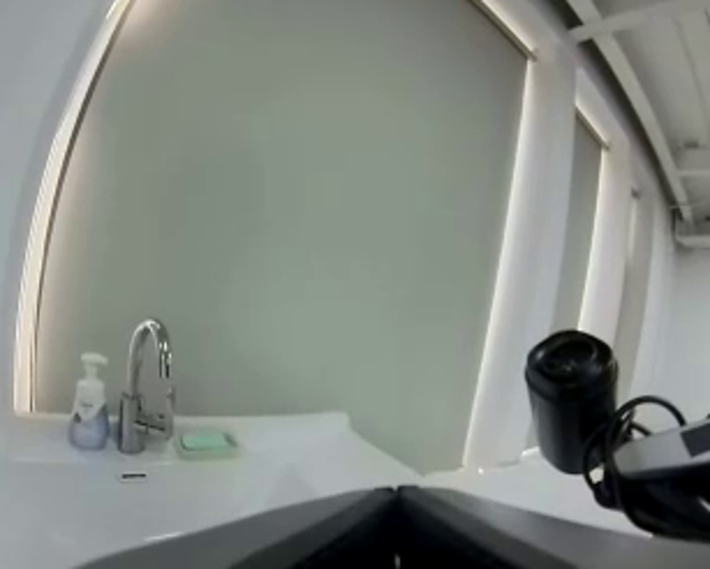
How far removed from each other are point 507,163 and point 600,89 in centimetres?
89.8

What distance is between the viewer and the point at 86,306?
658mm

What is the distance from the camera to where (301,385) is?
94.5cm

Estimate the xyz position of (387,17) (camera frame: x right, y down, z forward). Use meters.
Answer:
(0.095, -0.918, 1.054)

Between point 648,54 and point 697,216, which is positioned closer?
point 648,54

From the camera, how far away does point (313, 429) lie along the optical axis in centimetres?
77.6

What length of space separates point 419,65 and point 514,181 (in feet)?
2.186

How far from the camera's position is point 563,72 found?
1419 millimetres

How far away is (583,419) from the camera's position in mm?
218

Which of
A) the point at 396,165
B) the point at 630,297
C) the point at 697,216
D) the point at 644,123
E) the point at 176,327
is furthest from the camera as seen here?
the point at 697,216

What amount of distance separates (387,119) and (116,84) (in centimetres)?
75.5

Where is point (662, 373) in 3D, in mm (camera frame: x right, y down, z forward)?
(3109, 836, 2705)

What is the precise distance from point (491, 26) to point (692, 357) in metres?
3.509

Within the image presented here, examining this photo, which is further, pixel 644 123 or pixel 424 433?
pixel 644 123

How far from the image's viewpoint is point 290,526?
7.6 centimetres

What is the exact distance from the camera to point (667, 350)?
2.726 metres

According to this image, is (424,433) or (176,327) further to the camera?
(424,433)

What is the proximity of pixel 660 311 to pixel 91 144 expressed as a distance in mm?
3900

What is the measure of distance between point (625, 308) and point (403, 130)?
2.309m

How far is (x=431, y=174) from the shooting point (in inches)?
46.66

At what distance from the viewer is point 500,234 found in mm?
1430

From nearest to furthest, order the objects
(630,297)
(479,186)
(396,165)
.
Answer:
(396,165) → (479,186) → (630,297)

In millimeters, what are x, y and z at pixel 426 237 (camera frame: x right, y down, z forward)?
(245, -166, 1185)
